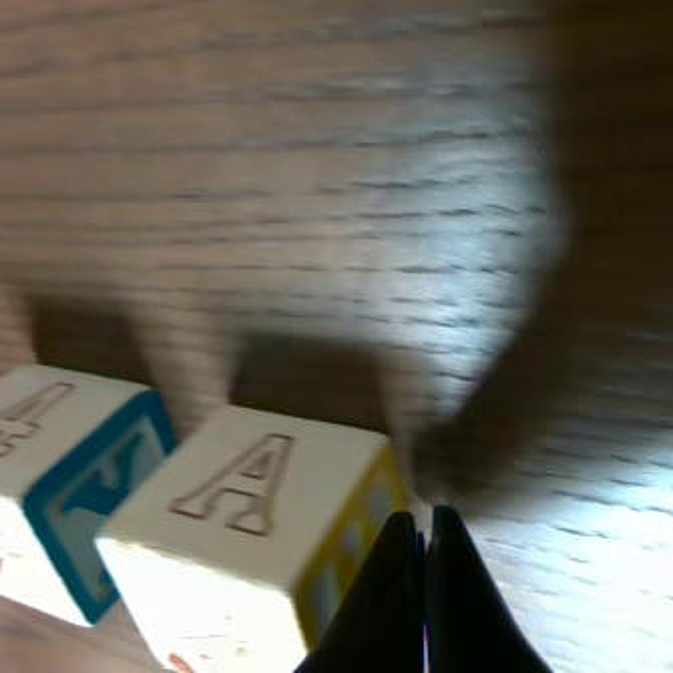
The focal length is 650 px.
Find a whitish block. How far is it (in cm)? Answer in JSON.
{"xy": [238, 539], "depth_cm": 8.3}
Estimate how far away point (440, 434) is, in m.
0.092
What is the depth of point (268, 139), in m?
0.078
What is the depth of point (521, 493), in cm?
9.2
